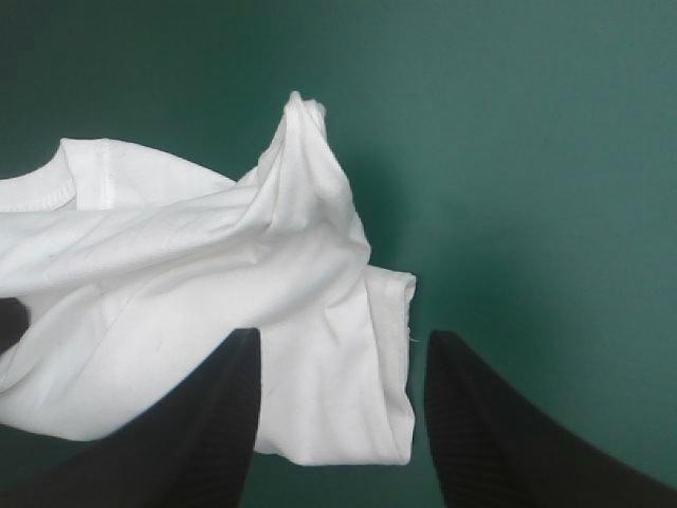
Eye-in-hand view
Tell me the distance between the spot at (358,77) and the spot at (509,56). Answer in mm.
71

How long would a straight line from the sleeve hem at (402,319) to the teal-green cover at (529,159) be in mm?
93

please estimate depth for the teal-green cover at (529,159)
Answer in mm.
237

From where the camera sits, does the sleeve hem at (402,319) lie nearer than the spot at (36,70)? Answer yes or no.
Yes

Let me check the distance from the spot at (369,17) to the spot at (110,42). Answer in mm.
151

